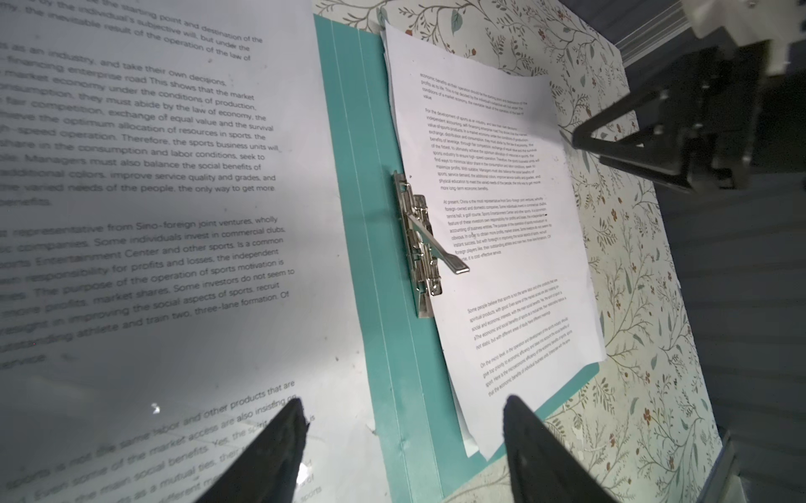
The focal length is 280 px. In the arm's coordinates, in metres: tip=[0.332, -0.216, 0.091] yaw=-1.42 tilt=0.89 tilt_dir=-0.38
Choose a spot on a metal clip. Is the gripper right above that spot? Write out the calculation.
Metal clip: at (420, 244)
Going straight down, the gripper lands at: (329, 385)
Error right in the picture ≈ 0.058 m
Error up in the picture ≈ 0.082 m
Picture right, in the arm's axes = (cos(yaw), sin(yaw)) = (cos(-1.42), sin(-1.42)) = (0.150, -0.989)
Picture up, in the arm's axes = (-sin(yaw), cos(yaw)) = (0.989, 0.150)
Move = error right * picture right + error up * picture up = 0.058 * (0.150, -0.989) + 0.082 * (0.989, 0.150) = (0.090, -0.045) m
Goal = tip + move = (0.332, -0.216) + (0.090, -0.045) = (0.422, -0.261) m
Length of the move = sqrt(0.090^2 + (-0.045)^2) = 0.101 m
Lined up (within 0.02 m)? 0.101 >= 0.02, so no
